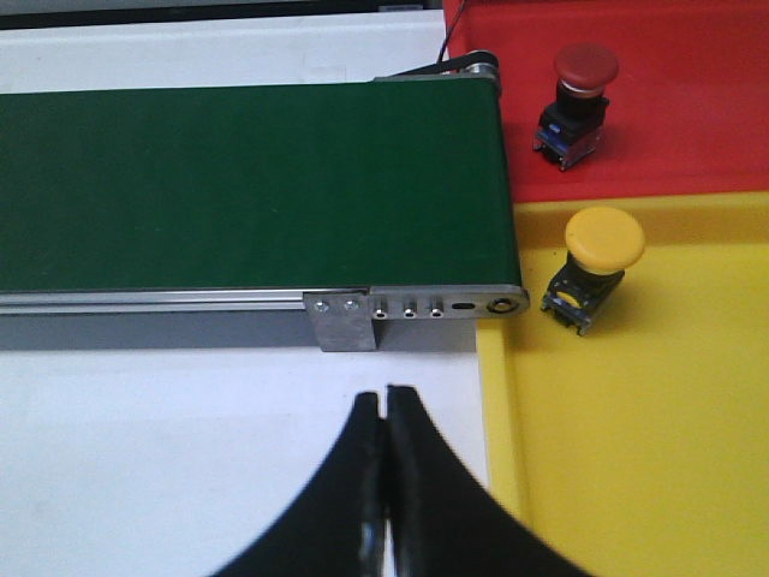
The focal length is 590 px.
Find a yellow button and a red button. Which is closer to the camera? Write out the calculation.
Yellow button: at (604, 237), depth ≈ 29.4 cm
Red button: at (585, 66), depth ≈ 36.0 cm
Compare the depths: 29.4 < 36.0
Closer: yellow button
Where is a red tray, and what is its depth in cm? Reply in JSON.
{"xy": [687, 114], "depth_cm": 43.9}
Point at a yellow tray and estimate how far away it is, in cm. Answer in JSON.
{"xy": [629, 429], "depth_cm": 32.0}
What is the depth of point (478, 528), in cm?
6.9
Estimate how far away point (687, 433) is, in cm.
31.7
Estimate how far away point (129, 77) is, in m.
0.50
